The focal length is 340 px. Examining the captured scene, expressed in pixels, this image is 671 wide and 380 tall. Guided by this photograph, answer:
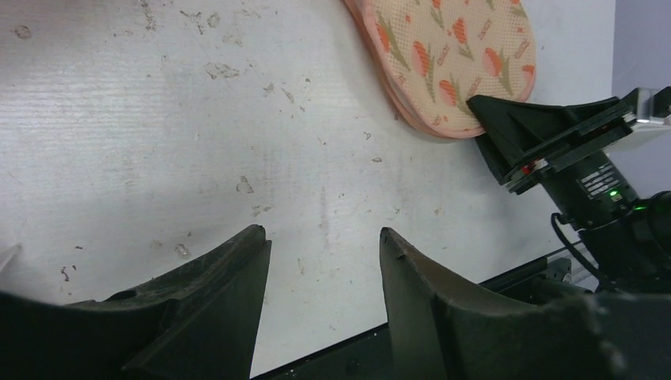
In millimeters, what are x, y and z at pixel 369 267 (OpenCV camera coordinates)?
(32, 66, 312)

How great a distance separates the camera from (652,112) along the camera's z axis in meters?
0.303

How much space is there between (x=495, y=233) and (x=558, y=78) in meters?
0.240

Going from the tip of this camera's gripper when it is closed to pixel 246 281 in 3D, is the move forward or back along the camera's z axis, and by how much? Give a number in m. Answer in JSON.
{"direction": "back", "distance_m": 0.037}

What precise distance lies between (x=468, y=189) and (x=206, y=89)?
28.8 cm

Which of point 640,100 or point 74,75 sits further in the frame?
point 640,100

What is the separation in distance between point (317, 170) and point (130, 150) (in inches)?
5.13

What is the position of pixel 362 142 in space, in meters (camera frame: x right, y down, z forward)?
(0.025, -0.044, 0.296)

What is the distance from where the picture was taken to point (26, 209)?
18.1cm

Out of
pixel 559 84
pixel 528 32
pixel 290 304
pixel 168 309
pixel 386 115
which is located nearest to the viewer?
pixel 168 309

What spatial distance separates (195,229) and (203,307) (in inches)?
6.46

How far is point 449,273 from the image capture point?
0.303ft

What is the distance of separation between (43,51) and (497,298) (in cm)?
23.9

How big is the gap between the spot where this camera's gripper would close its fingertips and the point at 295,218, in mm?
121

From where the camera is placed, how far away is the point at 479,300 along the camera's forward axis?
71mm

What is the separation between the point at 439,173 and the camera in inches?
13.88

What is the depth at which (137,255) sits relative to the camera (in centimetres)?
21.1

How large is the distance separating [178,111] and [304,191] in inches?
4.16

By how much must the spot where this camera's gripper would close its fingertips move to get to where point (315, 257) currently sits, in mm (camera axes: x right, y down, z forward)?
(-10, 35, 131)

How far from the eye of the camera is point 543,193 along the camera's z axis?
0.467 m

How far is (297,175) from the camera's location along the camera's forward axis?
0.266 metres

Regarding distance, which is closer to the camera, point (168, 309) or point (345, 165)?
point (168, 309)

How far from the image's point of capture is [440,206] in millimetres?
356

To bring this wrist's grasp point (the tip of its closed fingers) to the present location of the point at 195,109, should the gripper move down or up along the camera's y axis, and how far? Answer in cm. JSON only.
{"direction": "up", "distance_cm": 7.2}

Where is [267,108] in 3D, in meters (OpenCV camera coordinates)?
(-0.048, -0.062, 0.249)

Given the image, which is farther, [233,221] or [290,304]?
[290,304]

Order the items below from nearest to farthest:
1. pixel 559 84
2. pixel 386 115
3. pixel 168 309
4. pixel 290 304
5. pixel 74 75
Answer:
pixel 168 309
pixel 74 75
pixel 290 304
pixel 386 115
pixel 559 84
